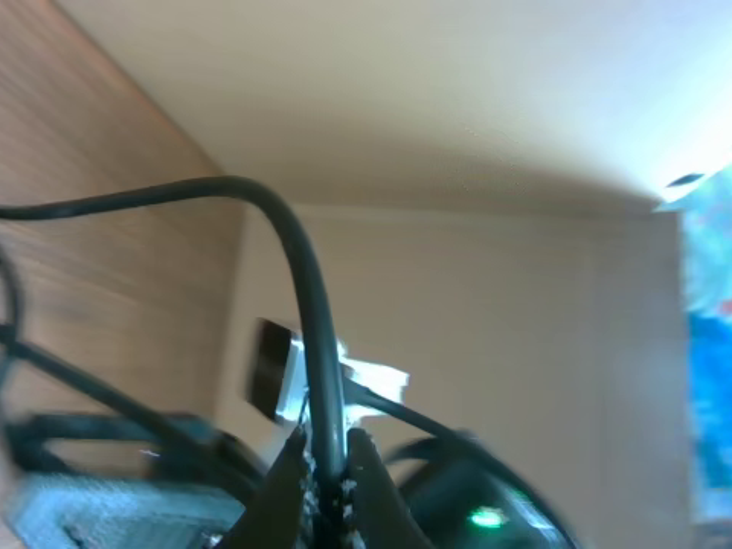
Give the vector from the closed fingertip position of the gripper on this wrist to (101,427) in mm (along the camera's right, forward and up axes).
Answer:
(-100, 98, -28)

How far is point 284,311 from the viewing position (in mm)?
916

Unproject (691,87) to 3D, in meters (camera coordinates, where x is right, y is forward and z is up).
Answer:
(0.334, 0.527, 0.192)

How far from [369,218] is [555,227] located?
1.071ft

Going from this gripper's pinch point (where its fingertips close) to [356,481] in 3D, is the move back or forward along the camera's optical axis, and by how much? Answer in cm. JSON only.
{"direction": "back", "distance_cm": 2.5}

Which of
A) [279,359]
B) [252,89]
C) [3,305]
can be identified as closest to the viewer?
[279,359]

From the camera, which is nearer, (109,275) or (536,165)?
(109,275)

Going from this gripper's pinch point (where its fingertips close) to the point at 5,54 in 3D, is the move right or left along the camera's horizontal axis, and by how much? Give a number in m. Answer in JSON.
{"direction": "left", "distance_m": 0.297}

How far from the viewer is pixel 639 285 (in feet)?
2.795

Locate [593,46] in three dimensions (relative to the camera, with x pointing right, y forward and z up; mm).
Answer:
(210, 469, 211)

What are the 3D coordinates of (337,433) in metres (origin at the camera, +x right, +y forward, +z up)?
(-0.005, 0.084, -0.027)

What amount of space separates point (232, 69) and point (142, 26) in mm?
99

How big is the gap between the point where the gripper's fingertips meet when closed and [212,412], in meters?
0.839

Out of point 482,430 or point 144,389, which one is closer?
point 144,389

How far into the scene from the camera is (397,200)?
2.925 ft

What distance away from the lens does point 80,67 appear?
48.1 cm

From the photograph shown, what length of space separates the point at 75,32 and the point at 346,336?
0.599 m

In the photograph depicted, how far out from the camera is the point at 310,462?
0.079 meters

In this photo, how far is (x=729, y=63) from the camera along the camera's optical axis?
487 millimetres

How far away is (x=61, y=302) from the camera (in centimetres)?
47.9

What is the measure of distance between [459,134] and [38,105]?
18.70 inches

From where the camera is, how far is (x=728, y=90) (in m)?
0.528

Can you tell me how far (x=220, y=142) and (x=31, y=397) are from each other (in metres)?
0.433

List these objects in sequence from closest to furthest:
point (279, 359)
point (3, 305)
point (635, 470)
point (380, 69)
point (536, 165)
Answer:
1. point (279, 359)
2. point (3, 305)
3. point (380, 69)
4. point (536, 165)
5. point (635, 470)

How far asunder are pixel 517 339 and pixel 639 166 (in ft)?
1.057

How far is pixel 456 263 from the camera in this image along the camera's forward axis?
88.9 centimetres

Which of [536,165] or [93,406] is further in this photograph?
[536,165]
